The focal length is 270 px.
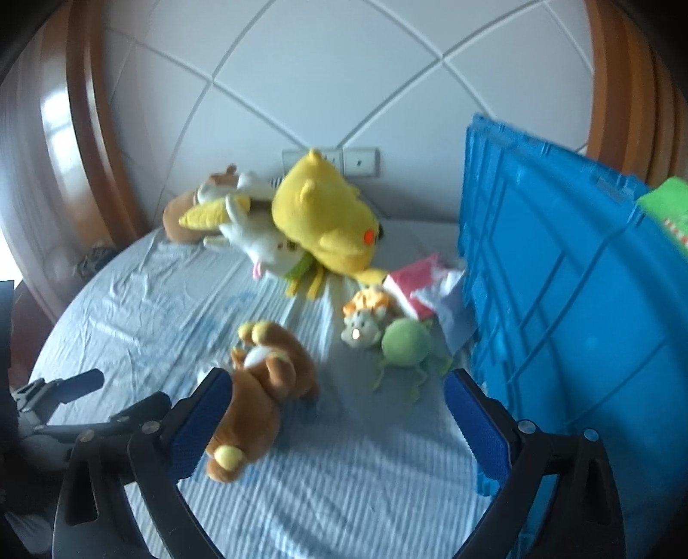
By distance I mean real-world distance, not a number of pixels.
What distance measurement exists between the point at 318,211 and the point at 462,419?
1.056 ft

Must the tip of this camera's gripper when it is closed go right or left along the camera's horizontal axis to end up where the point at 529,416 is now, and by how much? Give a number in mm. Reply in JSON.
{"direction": "right", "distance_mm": 117}

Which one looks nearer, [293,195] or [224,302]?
[293,195]

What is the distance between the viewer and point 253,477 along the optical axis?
0.247 m

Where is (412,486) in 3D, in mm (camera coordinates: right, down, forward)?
(82, 216, 230)

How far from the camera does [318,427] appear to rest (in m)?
0.296

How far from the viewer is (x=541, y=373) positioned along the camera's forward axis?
0.392 ft

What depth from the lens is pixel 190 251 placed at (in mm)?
614

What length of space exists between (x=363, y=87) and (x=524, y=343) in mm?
624

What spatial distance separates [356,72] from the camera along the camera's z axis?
0.463 metres

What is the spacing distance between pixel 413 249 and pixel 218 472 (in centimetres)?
52.3

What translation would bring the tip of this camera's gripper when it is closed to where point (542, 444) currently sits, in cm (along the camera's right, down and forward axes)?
(6.1, 1.0, -7.6)

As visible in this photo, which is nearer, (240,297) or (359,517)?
(359,517)

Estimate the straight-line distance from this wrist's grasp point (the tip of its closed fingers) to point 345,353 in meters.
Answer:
0.251

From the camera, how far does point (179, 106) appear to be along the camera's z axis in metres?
0.534

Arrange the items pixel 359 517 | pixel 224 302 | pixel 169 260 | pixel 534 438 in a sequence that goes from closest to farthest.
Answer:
pixel 534 438
pixel 359 517
pixel 224 302
pixel 169 260

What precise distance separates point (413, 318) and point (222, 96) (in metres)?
0.726

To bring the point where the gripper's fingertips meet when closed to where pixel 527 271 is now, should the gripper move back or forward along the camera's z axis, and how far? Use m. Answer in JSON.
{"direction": "forward", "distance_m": 0.028}

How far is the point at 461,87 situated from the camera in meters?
0.435

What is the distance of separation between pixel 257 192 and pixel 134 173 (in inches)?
28.46

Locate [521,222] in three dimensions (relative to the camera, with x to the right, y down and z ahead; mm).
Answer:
(145, -56, 170)

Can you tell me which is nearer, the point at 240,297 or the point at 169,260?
the point at 240,297

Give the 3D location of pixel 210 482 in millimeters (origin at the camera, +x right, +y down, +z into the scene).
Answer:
(-158, 233, 236)

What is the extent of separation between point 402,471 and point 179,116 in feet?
3.182

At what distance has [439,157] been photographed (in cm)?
57.8

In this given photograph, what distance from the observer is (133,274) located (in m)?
0.572

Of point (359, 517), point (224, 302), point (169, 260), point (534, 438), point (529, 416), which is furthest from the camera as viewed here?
point (169, 260)
